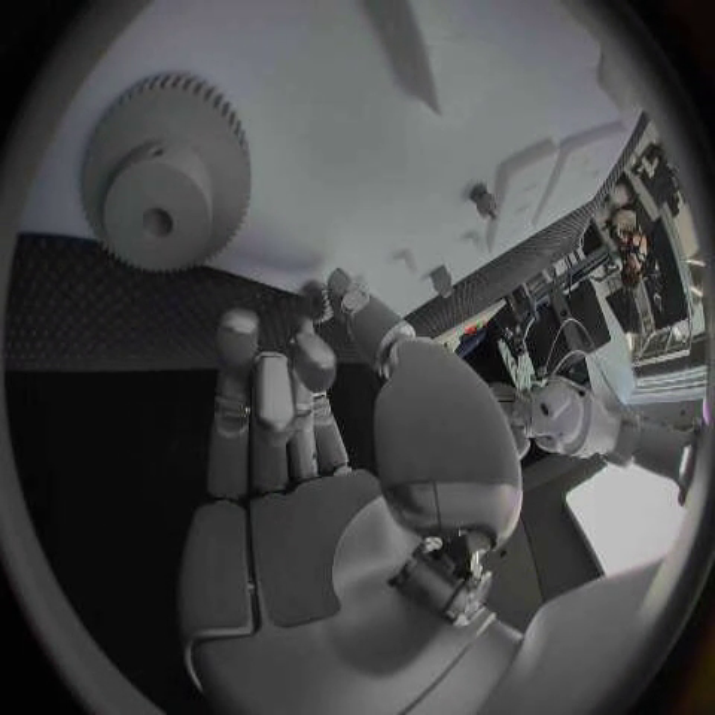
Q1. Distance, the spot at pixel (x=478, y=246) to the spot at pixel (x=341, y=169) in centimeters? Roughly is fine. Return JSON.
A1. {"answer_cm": 15}

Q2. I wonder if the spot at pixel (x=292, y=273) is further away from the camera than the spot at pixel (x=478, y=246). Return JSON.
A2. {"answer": false}

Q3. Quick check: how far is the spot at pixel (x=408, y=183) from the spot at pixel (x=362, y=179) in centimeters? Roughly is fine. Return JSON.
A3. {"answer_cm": 3}

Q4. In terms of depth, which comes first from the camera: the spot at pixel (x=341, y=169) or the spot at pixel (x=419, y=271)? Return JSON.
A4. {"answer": "spot at pixel (x=341, y=169)"}

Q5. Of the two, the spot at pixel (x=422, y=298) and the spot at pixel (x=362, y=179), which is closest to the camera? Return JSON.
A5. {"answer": "spot at pixel (x=362, y=179)"}

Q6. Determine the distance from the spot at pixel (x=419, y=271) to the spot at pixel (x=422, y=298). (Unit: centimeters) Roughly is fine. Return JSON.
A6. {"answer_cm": 8}

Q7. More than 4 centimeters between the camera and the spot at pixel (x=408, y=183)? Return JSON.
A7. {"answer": true}

